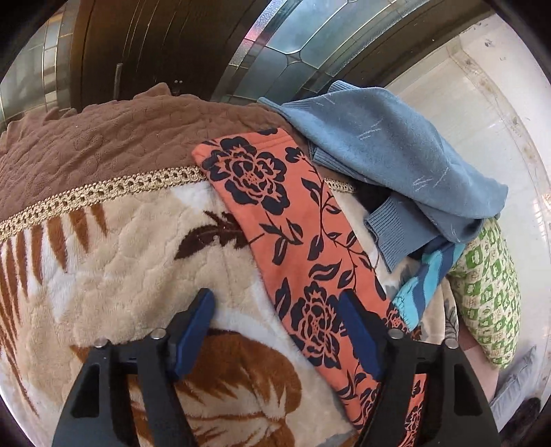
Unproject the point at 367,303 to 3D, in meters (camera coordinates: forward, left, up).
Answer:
(0.201, -0.099, -0.072)

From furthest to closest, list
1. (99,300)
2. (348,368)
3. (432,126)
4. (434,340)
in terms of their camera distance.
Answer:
(434,340) → (432,126) → (348,368) → (99,300)

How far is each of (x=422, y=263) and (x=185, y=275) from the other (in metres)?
0.337

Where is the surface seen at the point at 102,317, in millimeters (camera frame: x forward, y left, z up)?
(79, 93, -44)

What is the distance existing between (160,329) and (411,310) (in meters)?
0.320

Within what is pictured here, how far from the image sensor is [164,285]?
10.5 centimetres

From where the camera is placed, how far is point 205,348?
0.341ft

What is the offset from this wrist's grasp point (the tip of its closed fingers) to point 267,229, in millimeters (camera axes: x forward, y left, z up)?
(20, 4, 39)

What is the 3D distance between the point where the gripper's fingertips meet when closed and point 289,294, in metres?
0.020

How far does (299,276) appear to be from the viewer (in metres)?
0.157

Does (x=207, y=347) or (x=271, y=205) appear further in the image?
(x=271, y=205)

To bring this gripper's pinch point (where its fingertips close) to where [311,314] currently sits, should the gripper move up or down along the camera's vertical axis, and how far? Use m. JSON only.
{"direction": "down", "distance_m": 0.026}

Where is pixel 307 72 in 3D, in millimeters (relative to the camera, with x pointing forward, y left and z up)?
(521, -105, 524)

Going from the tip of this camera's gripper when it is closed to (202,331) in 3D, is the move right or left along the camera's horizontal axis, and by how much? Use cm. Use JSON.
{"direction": "left", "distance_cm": 3.6}

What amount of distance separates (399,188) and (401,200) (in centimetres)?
3.9

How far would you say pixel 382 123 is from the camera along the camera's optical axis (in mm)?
217

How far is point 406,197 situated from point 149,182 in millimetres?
304

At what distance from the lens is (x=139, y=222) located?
109mm

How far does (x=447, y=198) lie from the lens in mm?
210

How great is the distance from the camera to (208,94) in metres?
0.481

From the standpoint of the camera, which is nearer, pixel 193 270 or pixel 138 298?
pixel 138 298

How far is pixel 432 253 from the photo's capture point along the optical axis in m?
0.278

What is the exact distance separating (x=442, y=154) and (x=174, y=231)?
306 mm

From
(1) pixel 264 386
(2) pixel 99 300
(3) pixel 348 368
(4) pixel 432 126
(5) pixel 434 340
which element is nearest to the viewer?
(2) pixel 99 300

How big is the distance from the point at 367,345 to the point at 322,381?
0.344 ft

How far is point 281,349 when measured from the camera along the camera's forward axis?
0.130m

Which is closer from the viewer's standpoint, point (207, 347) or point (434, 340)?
point (207, 347)
